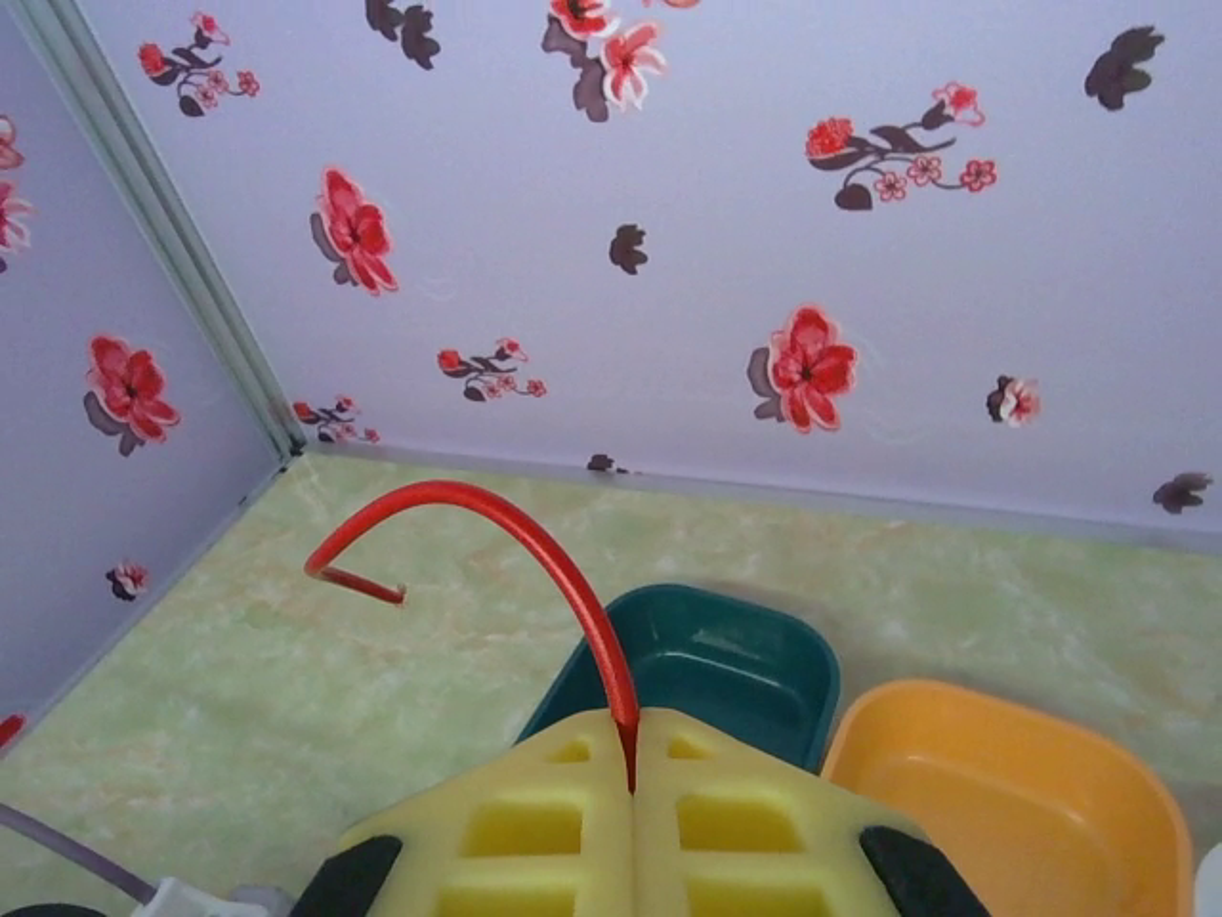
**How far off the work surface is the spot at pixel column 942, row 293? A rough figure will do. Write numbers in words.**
Eighteen centimetres

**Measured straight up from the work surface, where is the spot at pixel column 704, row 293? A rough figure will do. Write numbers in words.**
Eighteen centimetres

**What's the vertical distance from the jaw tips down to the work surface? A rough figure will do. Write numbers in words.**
Thirty-seven centimetres

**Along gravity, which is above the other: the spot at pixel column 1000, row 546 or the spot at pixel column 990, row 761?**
The spot at pixel column 990, row 761

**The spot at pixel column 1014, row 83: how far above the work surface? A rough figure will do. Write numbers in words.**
Thirty-two centimetres

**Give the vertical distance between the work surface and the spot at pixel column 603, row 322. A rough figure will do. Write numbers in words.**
Fifteen centimetres

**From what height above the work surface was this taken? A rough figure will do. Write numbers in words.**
Forty-six centimetres

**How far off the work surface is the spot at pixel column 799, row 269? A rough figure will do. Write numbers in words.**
Twenty centimetres

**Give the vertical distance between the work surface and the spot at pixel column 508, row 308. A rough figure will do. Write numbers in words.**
Seventeen centimetres

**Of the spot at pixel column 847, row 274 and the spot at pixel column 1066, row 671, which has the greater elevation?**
The spot at pixel column 847, row 274

